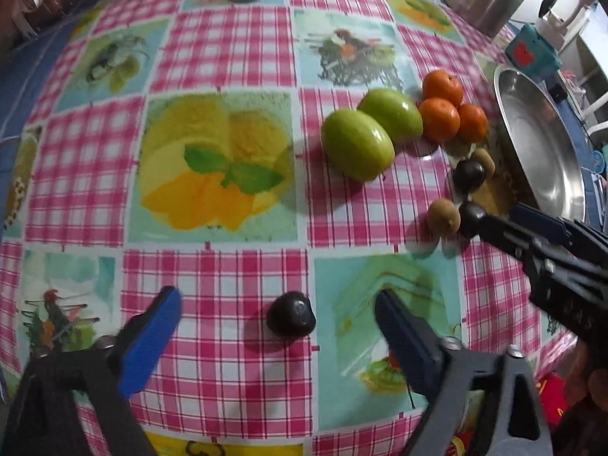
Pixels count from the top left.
the lone dark plum seen at column 290, row 315 est. width: 2.7 centimeters
range the lone dark plum seen at column 290, row 315 to the checked worktop seen at column 229, row 46: 22.2 centimeters
which farther the checked worktop seen at column 229, row 46 vs the lone dark plum seen at column 290, row 315: The checked worktop
